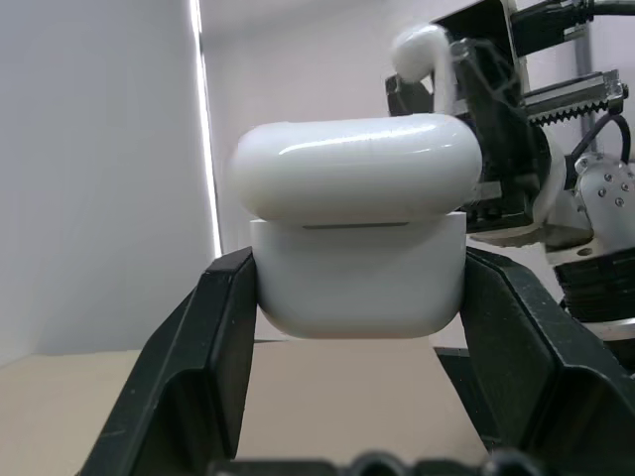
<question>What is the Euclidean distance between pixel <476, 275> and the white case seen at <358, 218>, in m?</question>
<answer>~0.029 metres.</answer>
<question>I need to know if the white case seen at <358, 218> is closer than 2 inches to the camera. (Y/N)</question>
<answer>N.</answer>
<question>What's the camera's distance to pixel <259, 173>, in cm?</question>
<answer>~7.4 centimetres.</answer>
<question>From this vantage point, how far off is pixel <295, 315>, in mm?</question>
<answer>~92 millimetres.</answer>
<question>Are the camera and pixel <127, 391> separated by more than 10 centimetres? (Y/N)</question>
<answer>N.</answer>
